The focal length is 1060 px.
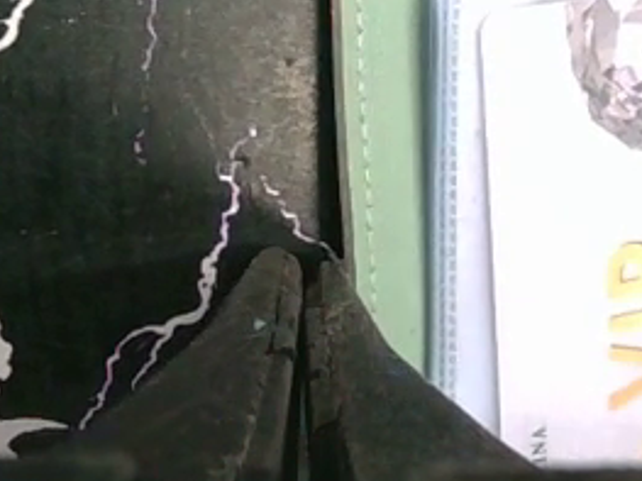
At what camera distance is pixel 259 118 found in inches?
5.61

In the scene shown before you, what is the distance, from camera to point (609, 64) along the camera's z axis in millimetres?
144

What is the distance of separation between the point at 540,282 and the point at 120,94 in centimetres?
6.5

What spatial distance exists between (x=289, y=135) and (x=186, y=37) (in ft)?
0.07

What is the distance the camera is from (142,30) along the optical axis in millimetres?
134

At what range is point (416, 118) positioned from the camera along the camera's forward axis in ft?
0.47

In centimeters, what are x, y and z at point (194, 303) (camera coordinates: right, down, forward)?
(-1.8, 0.9, 14.9)

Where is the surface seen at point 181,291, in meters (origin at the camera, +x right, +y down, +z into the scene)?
(-0.019, 0.007, 0.148)

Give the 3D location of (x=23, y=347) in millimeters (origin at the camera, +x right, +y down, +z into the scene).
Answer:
(-40, 14, 144)

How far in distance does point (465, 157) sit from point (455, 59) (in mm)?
14

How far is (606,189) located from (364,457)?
0.271 ft

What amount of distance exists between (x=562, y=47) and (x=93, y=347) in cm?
7.6

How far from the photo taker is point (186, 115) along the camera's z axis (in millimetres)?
140

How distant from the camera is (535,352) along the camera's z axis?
15.7 centimetres

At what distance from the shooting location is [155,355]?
0.15 metres

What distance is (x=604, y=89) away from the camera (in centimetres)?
14.5

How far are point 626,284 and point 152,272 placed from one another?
69 millimetres

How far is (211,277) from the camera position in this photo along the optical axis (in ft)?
0.49
